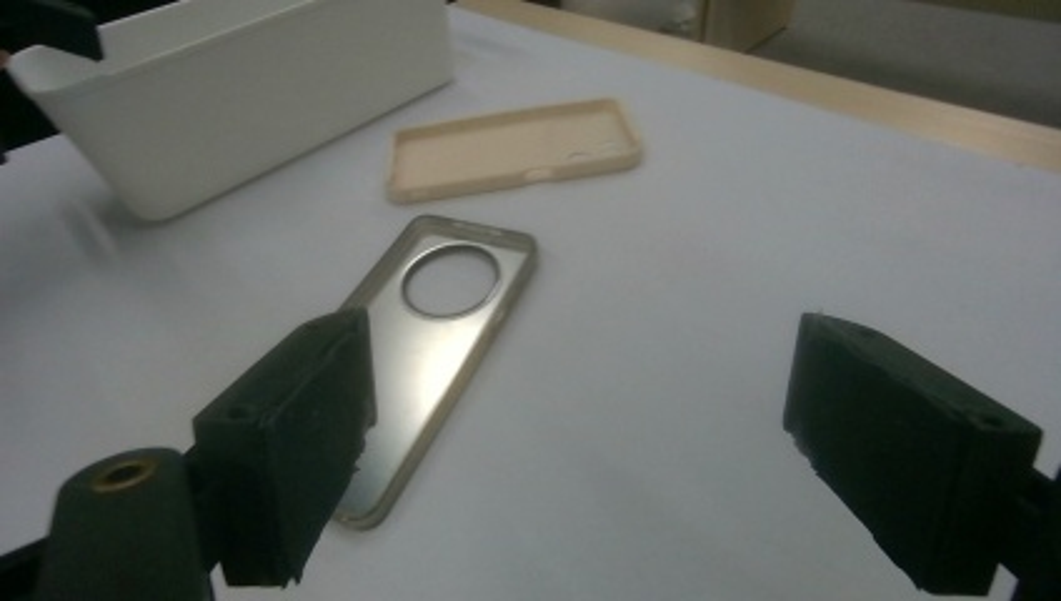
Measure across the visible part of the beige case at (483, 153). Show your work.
Physical span ≈ 16.7 cm
Endpoints: (392, 167), (637, 131)
Span in pixels = √((637 − 392)² + (167 − 131)²) = 248 px
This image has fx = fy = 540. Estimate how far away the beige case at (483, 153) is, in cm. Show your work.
Depth = focal length × physical span ÷ span in pixels = 540 × 16.7 ÷ 248 = 36.4 cm
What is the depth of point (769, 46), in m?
1.923
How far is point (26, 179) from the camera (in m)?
0.419
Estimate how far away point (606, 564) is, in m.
0.182
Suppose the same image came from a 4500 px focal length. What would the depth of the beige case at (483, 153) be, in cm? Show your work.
Depth = focal length × physical span ÷ span in pixels = 4500 × 16.7 ÷ 248 = 303.0 cm
